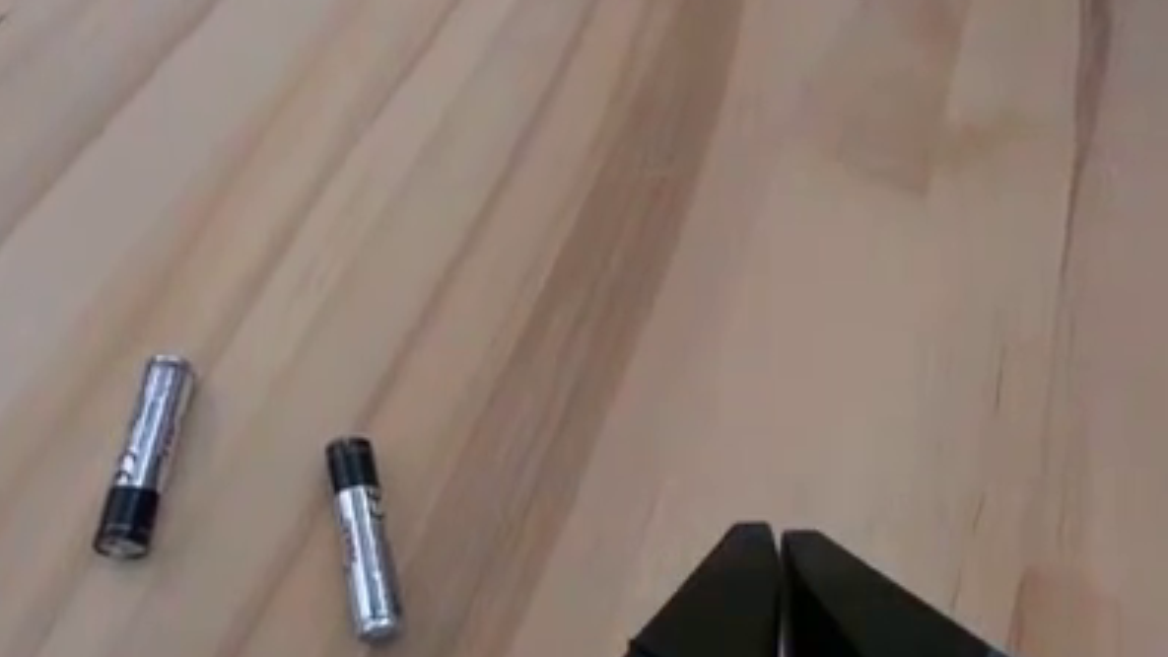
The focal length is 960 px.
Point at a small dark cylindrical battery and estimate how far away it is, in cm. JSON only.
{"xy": [128, 519], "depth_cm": 19.0}
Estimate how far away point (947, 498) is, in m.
0.245
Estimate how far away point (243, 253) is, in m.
0.232
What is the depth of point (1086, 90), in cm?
33.4
